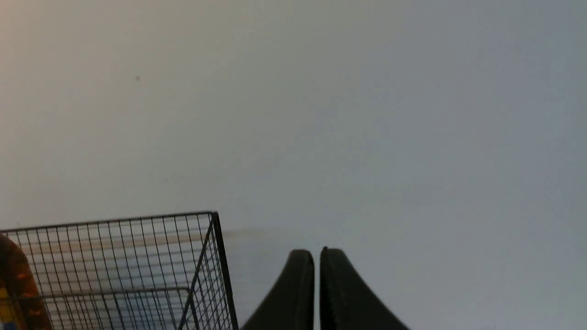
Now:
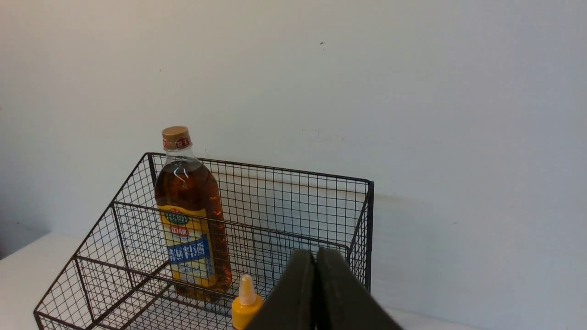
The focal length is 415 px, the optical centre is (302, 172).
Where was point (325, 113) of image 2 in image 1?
[146, 143]
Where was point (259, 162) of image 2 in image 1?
[78, 218]
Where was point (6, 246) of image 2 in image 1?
out of view
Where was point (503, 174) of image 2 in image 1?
[344, 176]
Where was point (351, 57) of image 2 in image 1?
[160, 75]
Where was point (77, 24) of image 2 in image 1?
out of view
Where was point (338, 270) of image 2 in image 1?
on the gripper
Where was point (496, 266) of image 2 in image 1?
[364, 280]
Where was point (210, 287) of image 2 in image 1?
out of view
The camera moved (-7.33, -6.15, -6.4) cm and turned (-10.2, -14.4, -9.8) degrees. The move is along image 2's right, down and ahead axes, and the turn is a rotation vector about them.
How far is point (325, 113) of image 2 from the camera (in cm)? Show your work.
In image 1: (146, 143)
Lens distortion: small
With the camera's turn undone = (146, 143) rotated by (10.2, 14.4, 9.8) degrees = (267, 54)
Parallax in y = 54 - 113 = -59 px
Pixels from centre = 54 - 172 = -118 px
Depth = (focal length * move down - pixels from centre * move ahead) / parallax = (415 * (-6.15) - (-118) * (-6.4)) / (-59) = (-2552.25 - 755.2) / (-59) = -3307.45 / (-59) = 56.1 cm
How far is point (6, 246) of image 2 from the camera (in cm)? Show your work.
In image 1: out of view, so can't triangulate
Depth ~ 103.3 cm
